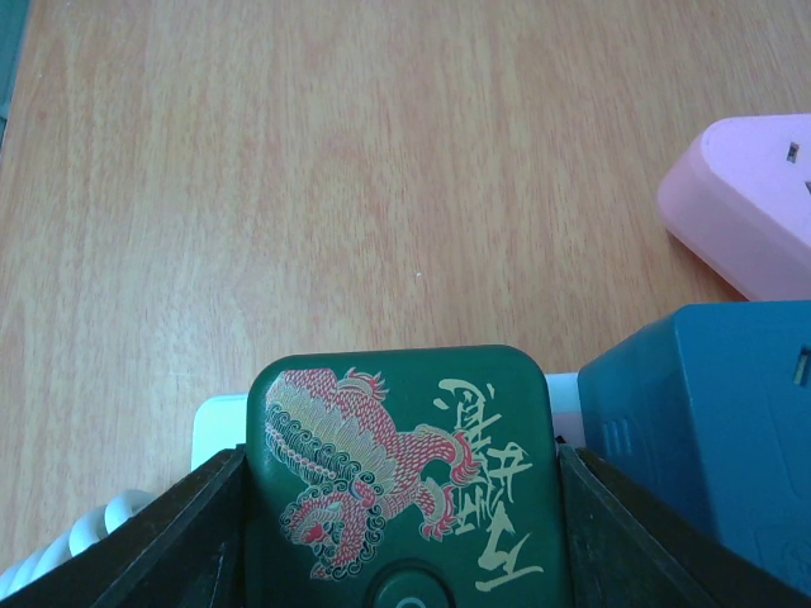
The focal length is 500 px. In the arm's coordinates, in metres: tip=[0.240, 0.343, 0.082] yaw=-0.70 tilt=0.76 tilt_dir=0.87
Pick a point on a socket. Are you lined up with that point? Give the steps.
Socket: at (733, 196)
Going straight down, the gripper lands at: (405, 476)
Error right in the image ≈ 0.092 m
Error up in the image ≈ 0.074 m
Image right, in the arm's axes = (cos(yaw), sin(yaw)) = (cos(-0.70), sin(-0.70)) = (0.765, -0.644)
Image up, in the arm's axes = (-sin(yaw), cos(yaw)) = (0.644, 0.765)
Move = error right × image right + error up × image up = 0.092 × (0.765, -0.644) + 0.074 × (0.644, 0.765) = (0.118, -0.003) m
New position = tip + move = (0.240, 0.343) + (0.118, -0.003) = (0.358, 0.340) m
Distance to move = √(0.118² + (-0.003)²) = 0.118 m
Lined up (within 0.02 m)? 0.118 ≥ 0.02, so no
